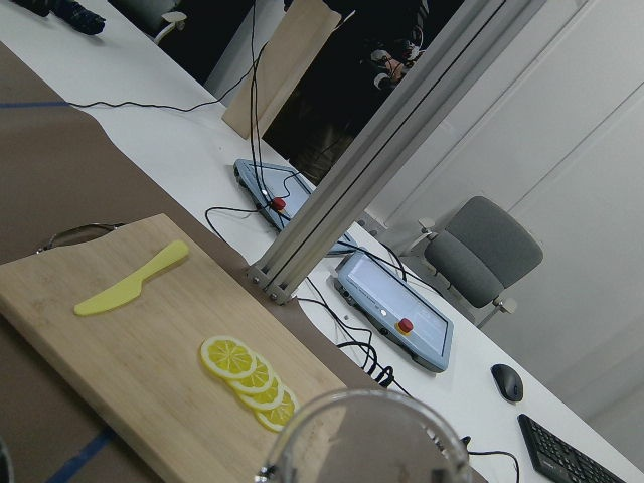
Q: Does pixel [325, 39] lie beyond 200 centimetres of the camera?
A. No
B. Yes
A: A
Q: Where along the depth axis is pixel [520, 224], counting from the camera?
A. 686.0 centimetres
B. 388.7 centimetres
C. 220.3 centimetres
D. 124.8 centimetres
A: C
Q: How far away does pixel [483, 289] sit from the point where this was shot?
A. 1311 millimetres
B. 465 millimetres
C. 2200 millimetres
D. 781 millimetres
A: C
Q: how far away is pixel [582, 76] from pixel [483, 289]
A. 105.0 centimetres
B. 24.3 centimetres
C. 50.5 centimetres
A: A
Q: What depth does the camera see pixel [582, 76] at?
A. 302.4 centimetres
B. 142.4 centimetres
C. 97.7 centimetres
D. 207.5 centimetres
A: D
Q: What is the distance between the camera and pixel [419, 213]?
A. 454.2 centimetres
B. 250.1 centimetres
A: B
